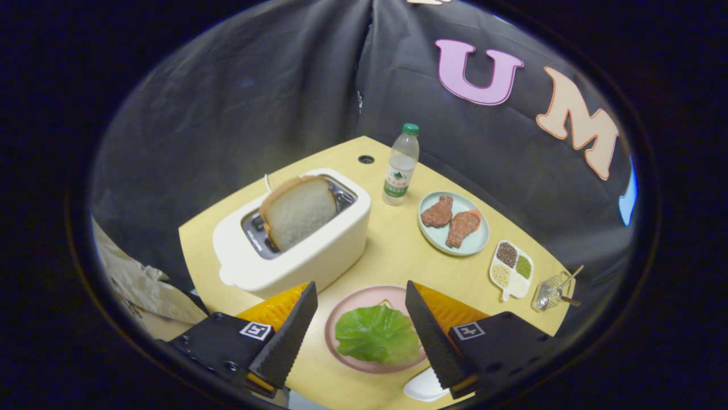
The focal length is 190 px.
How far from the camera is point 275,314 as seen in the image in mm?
82

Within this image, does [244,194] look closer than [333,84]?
Yes

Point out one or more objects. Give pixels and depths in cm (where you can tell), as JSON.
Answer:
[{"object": "pink plate", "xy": [331, 331], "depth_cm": 23.4}, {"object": "water bottle", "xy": [401, 167]}, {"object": "tabletop", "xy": [392, 250], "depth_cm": 38.6}]

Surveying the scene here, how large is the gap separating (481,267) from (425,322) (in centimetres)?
37.5

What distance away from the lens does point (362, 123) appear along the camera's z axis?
0.74m

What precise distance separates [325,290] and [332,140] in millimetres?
702

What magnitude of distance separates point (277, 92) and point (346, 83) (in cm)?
27.9

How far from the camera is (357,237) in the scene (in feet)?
0.87

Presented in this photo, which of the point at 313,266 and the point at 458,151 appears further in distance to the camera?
the point at 458,151

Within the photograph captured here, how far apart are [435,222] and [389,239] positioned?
12.1cm

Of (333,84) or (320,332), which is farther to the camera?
(333,84)

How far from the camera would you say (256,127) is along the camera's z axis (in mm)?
492

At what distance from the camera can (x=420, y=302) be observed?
0.349 feet

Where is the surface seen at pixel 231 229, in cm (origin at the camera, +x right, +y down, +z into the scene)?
(-16.5, 2.3, 17.8)

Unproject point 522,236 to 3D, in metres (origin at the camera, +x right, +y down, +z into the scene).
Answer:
(0.495, 0.089, 0.441)

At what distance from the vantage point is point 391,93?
1.847 feet

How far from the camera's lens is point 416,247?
15.66 inches

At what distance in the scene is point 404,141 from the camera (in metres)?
0.33
